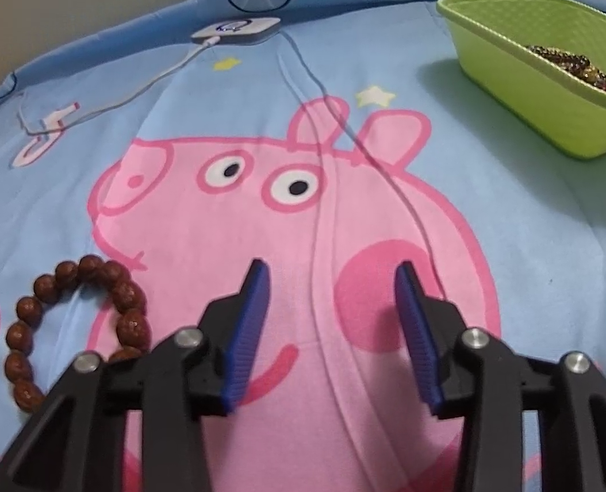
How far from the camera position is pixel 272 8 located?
1.070 ft

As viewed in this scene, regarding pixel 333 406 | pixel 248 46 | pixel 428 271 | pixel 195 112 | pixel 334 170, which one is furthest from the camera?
pixel 248 46

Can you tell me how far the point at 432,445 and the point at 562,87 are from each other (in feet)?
0.533

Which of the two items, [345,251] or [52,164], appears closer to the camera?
[345,251]

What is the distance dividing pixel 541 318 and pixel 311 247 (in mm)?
100

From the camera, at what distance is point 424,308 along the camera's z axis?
88 millimetres

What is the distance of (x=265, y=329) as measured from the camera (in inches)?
5.29

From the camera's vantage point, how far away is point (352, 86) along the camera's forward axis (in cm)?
22.5

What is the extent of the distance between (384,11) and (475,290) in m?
0.313

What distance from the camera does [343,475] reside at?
9.8 centimetres

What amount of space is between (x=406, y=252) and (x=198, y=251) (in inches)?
3.72

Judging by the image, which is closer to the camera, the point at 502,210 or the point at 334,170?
the point at 502,210

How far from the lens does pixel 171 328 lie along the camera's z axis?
14.1 cm

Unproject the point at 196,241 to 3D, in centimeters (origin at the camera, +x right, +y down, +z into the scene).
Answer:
(-5.2, -0.1, 16.7)

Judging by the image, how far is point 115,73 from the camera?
32.7 cm

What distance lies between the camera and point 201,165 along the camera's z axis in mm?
199

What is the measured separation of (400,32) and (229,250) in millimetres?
257

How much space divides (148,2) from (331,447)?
470 millimetres

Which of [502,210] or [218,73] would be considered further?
[218,73]

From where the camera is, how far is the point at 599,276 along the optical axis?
113mm

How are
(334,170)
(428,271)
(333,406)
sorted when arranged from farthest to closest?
(334,170), (428,271), (333,406)

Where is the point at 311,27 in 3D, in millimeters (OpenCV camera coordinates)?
(5, -216, 307)

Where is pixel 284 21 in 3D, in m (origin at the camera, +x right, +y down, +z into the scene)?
(-0.024, -0.241, 0.329)
